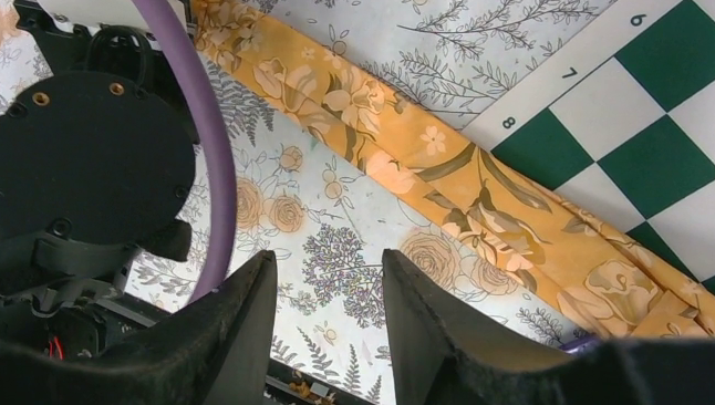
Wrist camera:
Input: Which of these two is further from the camera: the spot at (193, 356), the checkered board at (700, 120)?
A. the checkered board at (700, 120) B. the spot at (193, 356)
Output: A
Input: The checkered board at (700, 120) to the spot at (84, 0), how far?
A. 3.0 inches B. 1.6 inches C. 10.6 inches D. 5.7 inches
Output: C
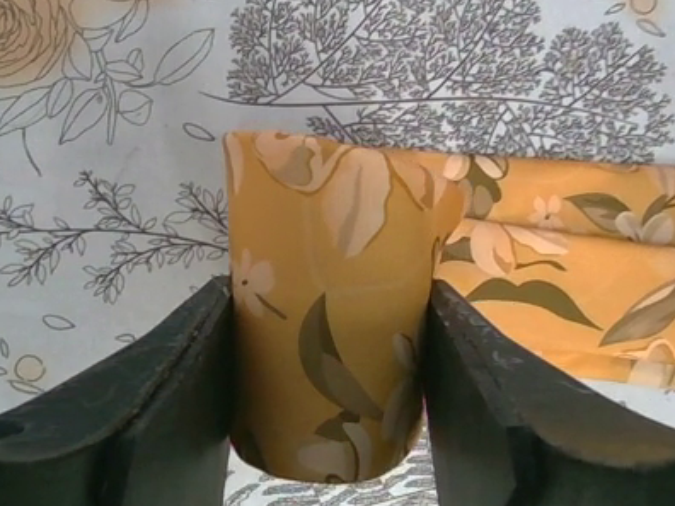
Input: Which of these two is further from the camera: the spot at (309, 230), the spot at (462, 254)?
A. the spot at (462, 254) B. the spot at (309, 230)
Output: A
Input: The spot at (92, 350) to the roll at (326, 299), how far?
A. 2.4 inches B. 4.0 inches
Output: B
